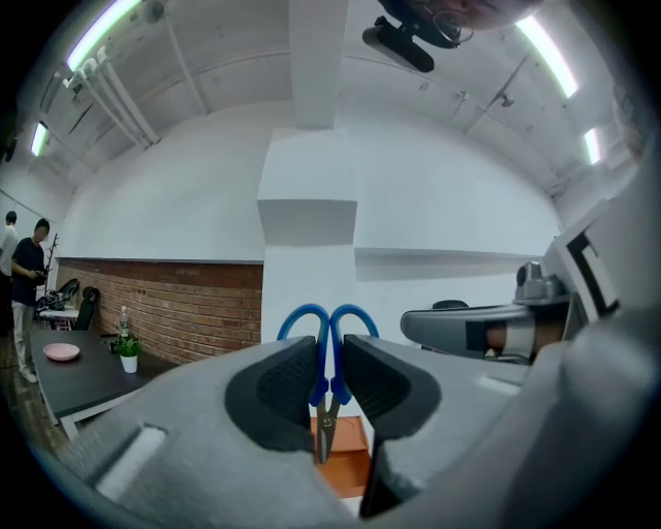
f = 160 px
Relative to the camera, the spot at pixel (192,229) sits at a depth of 28.2 in.
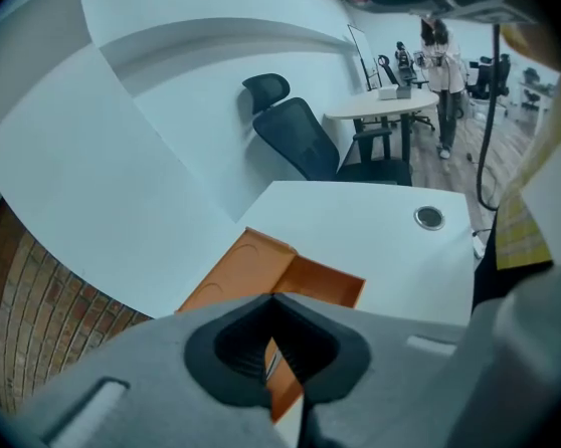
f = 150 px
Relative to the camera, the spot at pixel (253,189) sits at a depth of 31.2 in.
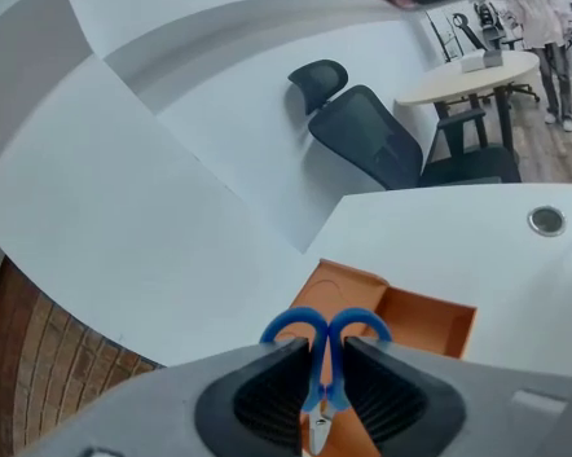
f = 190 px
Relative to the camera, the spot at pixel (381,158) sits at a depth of 28.4 in.
